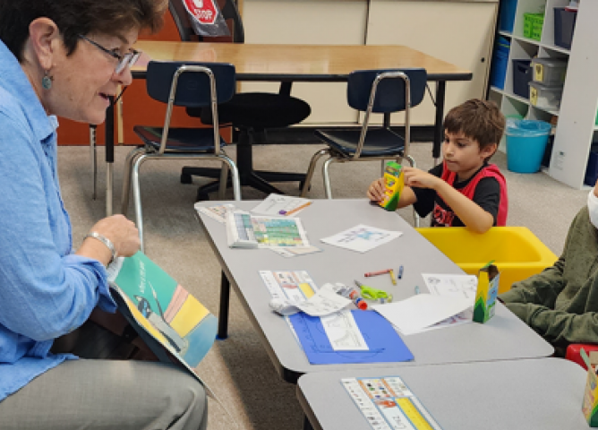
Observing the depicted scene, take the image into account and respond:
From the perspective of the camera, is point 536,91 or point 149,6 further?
point 536,91

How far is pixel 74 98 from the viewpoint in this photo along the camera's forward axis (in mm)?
1398

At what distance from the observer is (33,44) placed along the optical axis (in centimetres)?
134

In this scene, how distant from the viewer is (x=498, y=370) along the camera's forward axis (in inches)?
66.3

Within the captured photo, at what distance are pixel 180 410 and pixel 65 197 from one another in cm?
275

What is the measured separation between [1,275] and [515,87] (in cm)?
446

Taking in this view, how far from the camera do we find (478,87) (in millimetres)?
5488

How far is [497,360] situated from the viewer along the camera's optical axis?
1.73 m

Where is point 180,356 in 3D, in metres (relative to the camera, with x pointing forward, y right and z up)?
(1.50, -0.22, -0.26)

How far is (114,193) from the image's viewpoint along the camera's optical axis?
4.09m

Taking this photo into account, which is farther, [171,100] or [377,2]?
[377,2]

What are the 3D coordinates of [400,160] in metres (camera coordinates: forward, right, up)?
(3.61, 0.44, 0.23)

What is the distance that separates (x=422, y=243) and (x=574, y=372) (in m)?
0.72

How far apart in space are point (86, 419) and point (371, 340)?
0.66 meters

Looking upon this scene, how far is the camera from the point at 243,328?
283cm

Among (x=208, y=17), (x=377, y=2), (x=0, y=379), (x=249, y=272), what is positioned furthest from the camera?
(x=377, y=2)

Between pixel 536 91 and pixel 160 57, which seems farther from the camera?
pixel 536 91

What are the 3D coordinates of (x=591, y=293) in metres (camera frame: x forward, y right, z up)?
(2.09, 0.73, -0.20)

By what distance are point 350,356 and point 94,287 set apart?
22.4 inches

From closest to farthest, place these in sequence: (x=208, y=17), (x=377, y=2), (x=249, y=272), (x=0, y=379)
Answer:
1. (x=0, y=379)
2. (x=249, y=272)
3. (x=208, y=17)
4. (x=377, y=2)

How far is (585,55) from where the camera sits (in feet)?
14.7

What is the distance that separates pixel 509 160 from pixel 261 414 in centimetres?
300

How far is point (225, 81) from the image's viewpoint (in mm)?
3179
